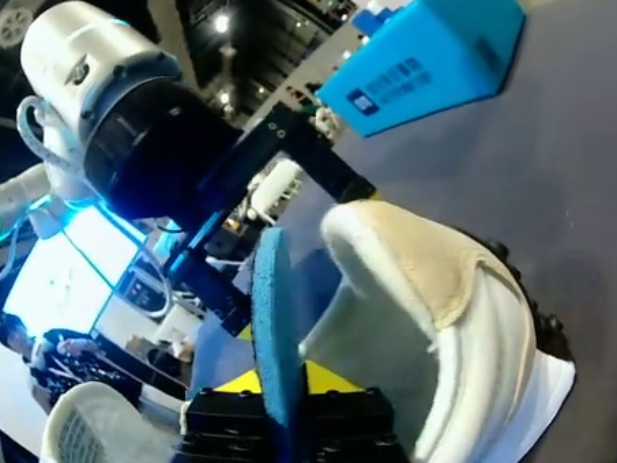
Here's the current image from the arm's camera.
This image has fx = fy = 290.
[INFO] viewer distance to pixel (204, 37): 216 inches.
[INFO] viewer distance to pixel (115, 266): 58 inches.
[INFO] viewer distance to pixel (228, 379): 15 inches.
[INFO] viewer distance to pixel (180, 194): 5 inches.
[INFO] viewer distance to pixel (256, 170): 6 inches.
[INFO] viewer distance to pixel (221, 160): 6 inches.
